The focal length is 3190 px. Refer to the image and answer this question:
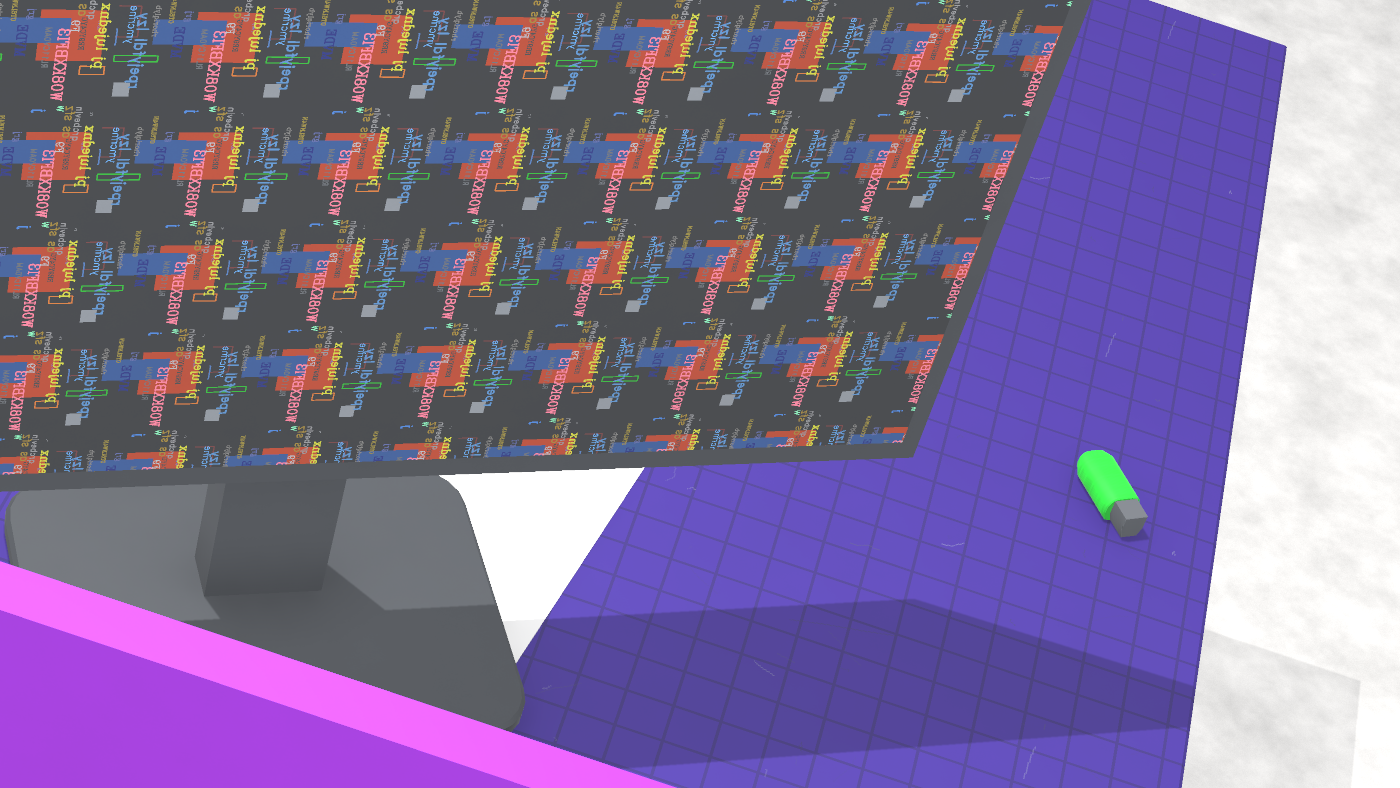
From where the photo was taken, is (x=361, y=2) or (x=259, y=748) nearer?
(x=259, y=748)

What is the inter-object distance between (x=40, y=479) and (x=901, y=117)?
39.8 centimetres

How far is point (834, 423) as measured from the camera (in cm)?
147.7

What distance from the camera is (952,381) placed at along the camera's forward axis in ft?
5.603

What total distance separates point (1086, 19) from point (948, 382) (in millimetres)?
384

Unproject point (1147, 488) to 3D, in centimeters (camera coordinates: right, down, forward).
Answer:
(23.6, 5.0, 168.1)

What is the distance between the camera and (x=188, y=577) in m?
1.461

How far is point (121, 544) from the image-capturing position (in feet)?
4.810

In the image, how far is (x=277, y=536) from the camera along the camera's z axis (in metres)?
1.440

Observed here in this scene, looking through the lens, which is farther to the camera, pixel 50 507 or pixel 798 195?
pixel 50 507

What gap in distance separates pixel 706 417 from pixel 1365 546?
5.249 feet

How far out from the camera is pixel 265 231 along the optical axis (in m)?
1.295

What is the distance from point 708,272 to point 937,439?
321 millimetres

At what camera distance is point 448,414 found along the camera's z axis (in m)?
1.401

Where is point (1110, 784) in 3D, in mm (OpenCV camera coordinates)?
(196, 186, 1518)

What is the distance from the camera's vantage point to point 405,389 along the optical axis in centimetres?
138.2

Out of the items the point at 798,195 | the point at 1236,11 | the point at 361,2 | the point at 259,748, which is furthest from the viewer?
the point at 1236,11
